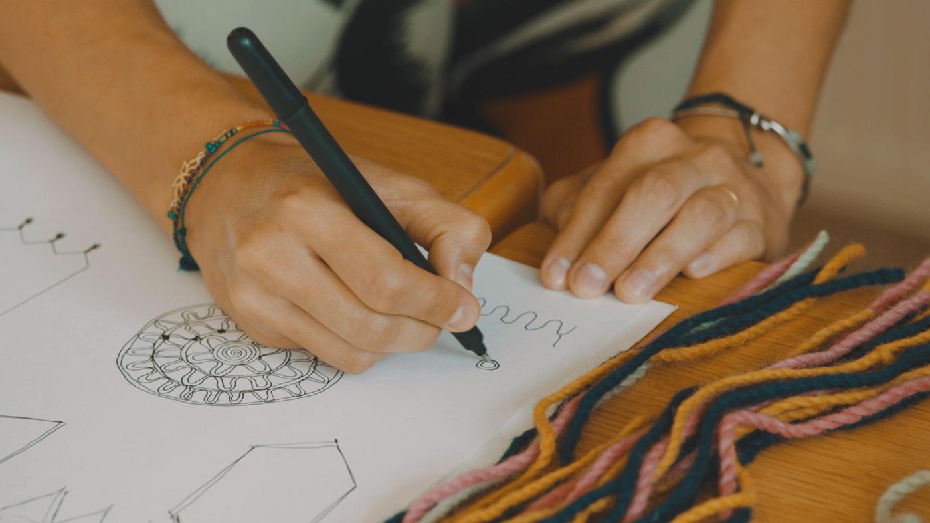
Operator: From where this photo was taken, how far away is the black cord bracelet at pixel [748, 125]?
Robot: About 20.5 inches.
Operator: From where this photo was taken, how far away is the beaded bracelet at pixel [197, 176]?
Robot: About 16.8 inches.
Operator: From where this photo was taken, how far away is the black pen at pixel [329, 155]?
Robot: About 14.3 inches.
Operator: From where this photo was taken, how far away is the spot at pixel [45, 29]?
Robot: About 19.5 inches.
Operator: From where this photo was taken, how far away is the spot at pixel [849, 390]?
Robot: About 14.2 inches.
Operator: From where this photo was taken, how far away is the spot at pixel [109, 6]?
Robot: About 19.4 inches.
